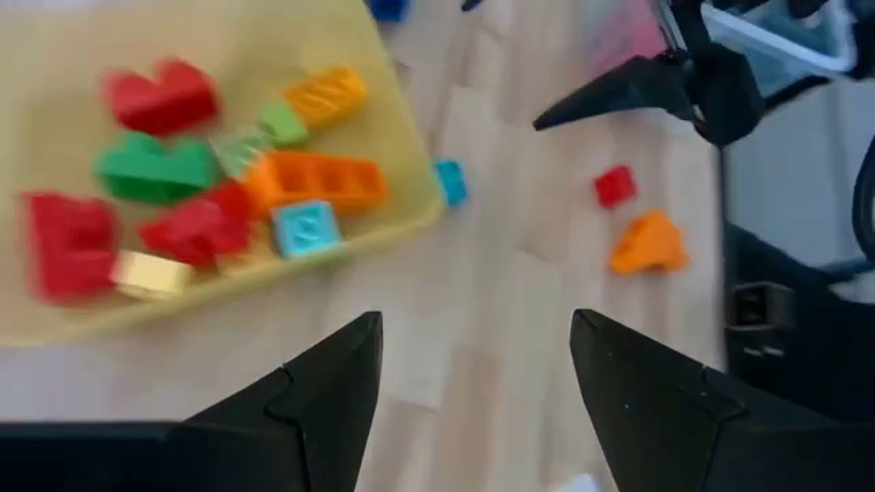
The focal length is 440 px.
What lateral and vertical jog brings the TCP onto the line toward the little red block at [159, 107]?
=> left by 198 millimeters, up by 45 millimeters
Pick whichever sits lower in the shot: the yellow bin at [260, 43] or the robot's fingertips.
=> the robot's fingertips
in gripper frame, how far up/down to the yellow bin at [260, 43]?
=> up by 92 millimeters
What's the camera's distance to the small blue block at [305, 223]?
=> 289 millimeters
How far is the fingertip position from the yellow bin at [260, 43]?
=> 350 millimeters
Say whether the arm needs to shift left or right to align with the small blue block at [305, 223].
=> left
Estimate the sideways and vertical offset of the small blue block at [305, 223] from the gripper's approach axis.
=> left by 100 millimeters, down by 27 millimeters
